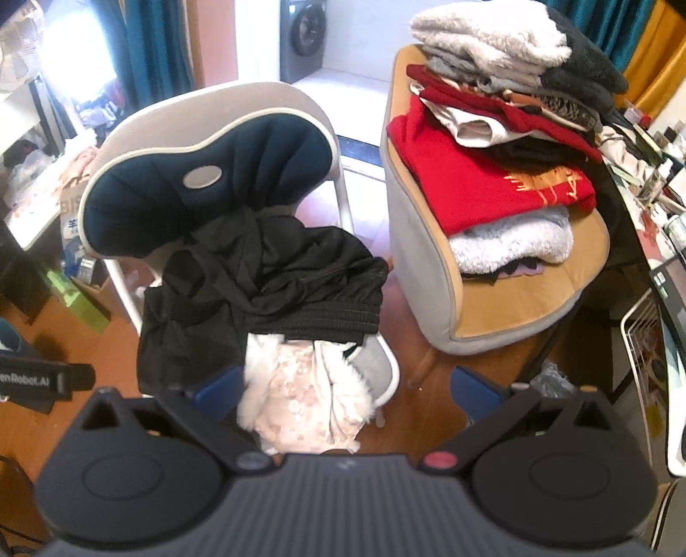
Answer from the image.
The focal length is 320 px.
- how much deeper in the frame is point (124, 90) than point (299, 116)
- 78.8cm.
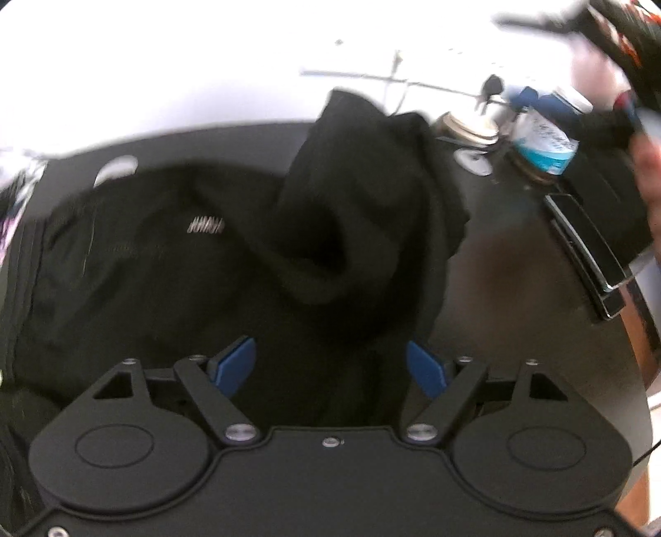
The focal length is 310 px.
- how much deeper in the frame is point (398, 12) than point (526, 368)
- 22.7cm.
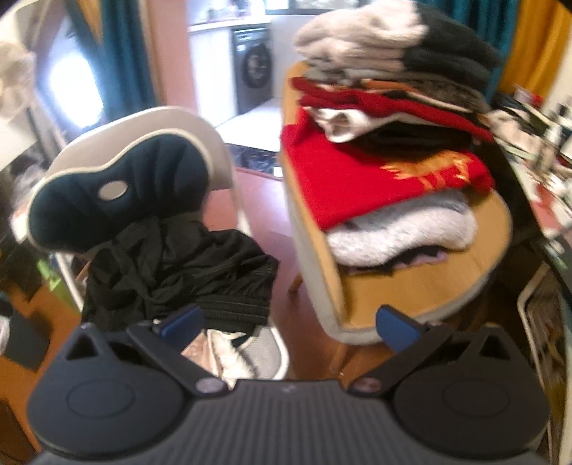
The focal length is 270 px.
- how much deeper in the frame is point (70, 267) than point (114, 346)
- 36.9cm.
